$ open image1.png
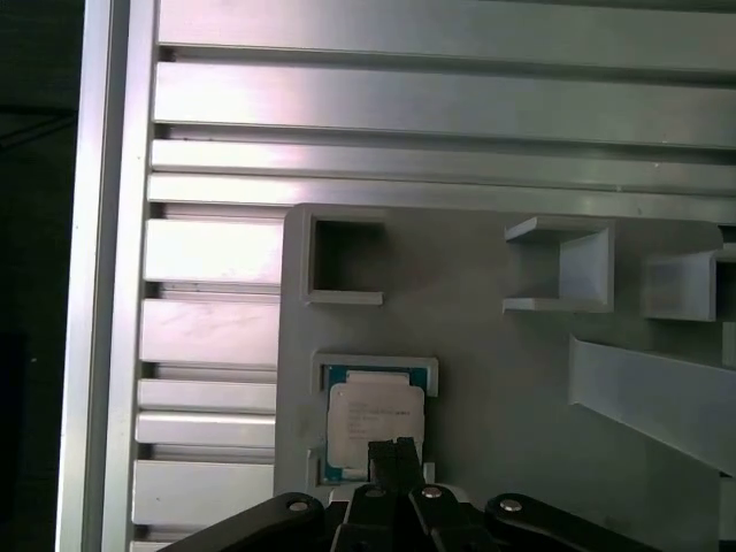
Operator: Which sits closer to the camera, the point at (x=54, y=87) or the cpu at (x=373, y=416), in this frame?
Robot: cpu at (x=373, y=416)
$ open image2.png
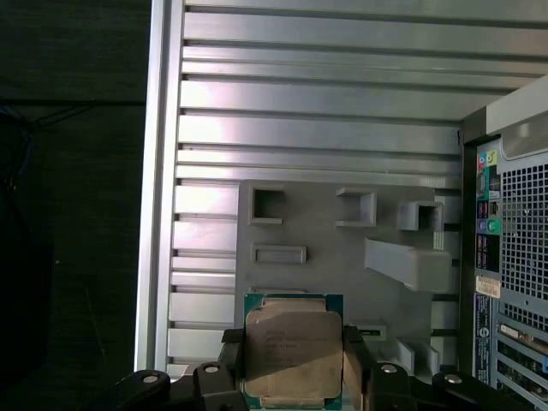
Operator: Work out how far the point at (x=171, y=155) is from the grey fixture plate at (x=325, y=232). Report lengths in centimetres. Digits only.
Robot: 19.3
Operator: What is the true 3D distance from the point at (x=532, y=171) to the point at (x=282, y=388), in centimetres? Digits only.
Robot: 28.4
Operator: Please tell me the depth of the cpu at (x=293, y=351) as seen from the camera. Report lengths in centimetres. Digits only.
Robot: 14.9
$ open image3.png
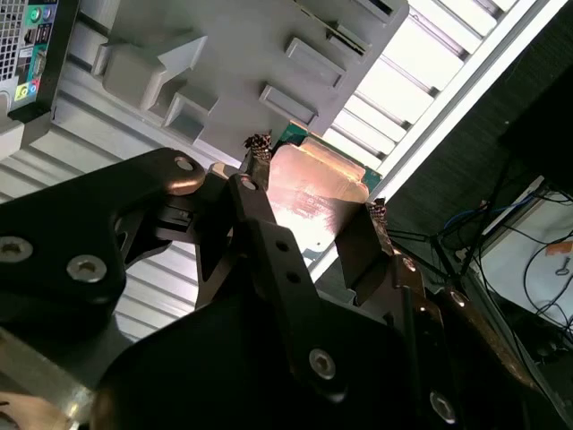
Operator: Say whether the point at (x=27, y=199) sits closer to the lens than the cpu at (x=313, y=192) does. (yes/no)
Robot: yes
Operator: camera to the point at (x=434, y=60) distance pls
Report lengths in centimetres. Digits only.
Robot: 33.1
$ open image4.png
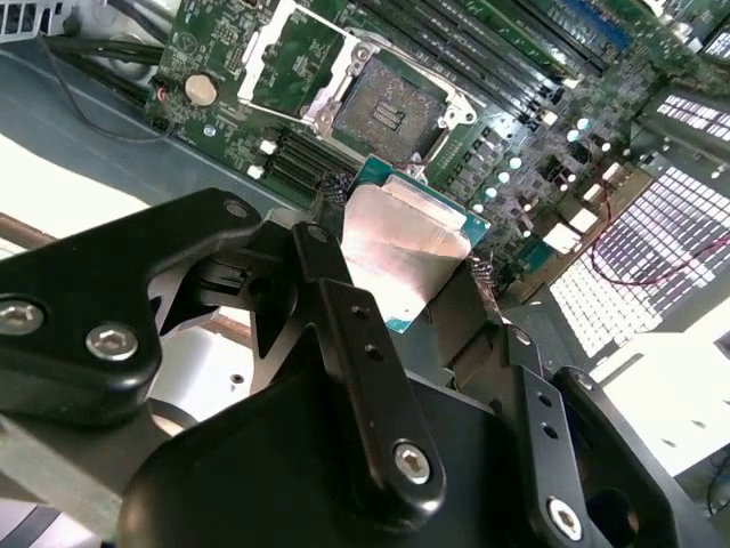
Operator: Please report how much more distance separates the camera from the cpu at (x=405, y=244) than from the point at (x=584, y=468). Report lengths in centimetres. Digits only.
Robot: 4.5
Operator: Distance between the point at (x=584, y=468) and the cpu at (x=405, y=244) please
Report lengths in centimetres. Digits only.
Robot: 7.8
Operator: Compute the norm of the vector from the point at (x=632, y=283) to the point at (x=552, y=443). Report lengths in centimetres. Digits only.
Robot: 22.5
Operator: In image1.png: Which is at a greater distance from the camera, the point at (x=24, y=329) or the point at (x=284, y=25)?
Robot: point at (x=24, y=329)
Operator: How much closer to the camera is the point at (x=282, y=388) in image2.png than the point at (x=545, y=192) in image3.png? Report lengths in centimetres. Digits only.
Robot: 100.5
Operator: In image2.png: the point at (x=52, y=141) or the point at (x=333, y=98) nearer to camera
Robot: point at (x=333, y=98)
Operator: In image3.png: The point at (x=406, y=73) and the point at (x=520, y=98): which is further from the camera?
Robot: point at (x=520, y=98)
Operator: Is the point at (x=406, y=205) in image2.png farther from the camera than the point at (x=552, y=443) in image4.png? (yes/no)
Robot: yes
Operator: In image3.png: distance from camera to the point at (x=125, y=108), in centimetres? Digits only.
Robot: 36.4
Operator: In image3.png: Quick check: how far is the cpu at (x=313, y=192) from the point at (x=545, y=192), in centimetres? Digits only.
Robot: 131.8
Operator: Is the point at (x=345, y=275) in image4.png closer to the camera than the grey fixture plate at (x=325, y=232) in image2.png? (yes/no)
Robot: yes
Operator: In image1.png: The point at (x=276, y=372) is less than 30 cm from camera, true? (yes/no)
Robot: yes
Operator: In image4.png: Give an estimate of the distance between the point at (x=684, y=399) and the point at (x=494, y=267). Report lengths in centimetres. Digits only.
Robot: 29.6
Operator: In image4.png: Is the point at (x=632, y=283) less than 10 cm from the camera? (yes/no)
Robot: no
